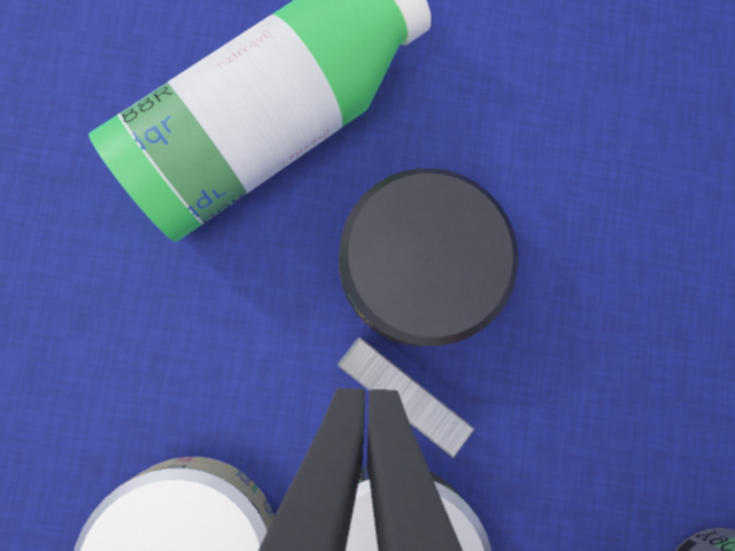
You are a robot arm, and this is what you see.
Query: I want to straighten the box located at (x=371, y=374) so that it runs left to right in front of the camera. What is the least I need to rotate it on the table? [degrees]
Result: 38 degrees
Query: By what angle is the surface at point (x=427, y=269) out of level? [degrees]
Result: 0 degrees
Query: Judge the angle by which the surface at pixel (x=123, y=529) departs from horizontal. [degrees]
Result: 0 degrees
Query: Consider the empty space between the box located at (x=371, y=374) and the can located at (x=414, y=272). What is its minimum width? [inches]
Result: 0.3 in
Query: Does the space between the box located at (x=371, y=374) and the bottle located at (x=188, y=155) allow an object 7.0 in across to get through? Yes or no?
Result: no
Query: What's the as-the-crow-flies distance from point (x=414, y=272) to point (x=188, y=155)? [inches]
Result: 4.3 in
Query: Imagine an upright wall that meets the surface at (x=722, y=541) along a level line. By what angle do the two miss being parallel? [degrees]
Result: 0 degrees
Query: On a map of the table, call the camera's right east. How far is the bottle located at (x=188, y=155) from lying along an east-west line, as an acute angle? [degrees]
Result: 37 degrees
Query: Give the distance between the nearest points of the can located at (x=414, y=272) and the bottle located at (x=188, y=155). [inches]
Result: 1.3 in
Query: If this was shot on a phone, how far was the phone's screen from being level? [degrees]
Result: 8 degrees
